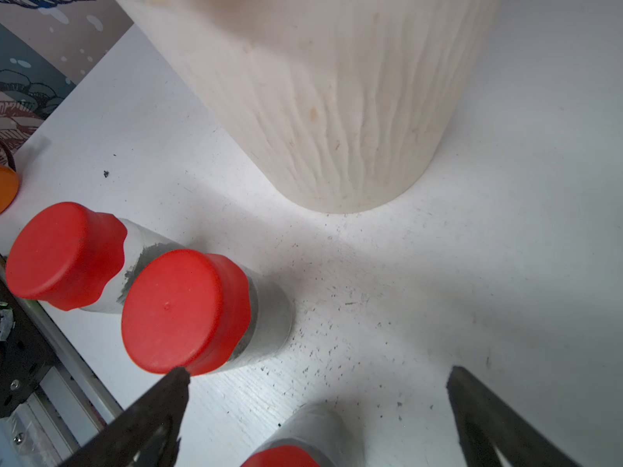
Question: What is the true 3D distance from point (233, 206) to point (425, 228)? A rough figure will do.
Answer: 22 centimetres or so.

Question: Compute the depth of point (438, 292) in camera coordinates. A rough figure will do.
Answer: The camera is 24 centimetres from point (438, 292).

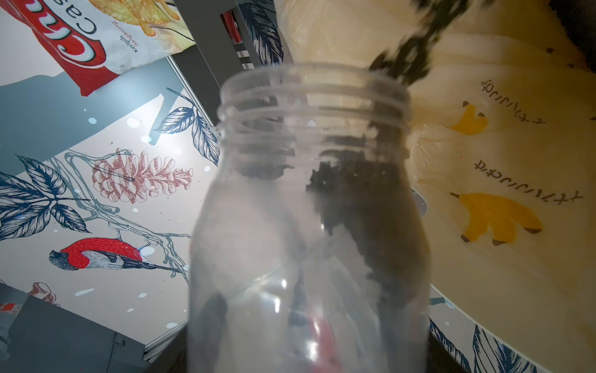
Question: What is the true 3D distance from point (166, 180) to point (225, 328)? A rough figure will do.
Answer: 44 centimetres or so.

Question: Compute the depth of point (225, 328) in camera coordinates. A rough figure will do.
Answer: The camera is 7 centimetres from point (225, 328).

